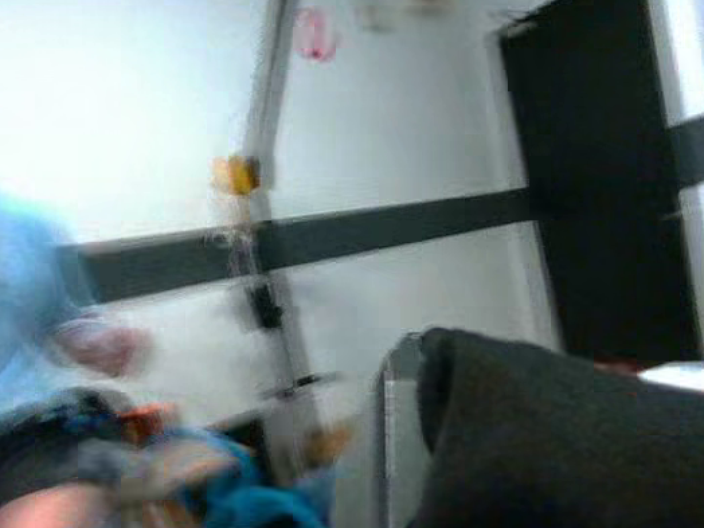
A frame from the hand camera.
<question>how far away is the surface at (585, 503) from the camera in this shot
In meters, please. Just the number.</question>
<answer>0.073</answer>
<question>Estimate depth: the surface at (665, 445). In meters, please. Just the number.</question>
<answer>0.076</answer>
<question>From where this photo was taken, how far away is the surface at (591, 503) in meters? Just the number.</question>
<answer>0.073</answer>
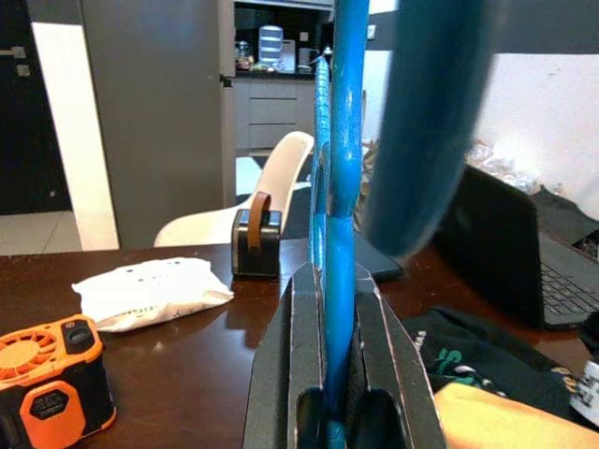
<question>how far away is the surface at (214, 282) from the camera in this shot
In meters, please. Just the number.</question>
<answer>0.487</answer>
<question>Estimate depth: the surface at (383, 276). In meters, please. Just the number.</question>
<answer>0.562</answer>
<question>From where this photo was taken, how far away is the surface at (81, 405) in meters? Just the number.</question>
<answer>0.284</answer>
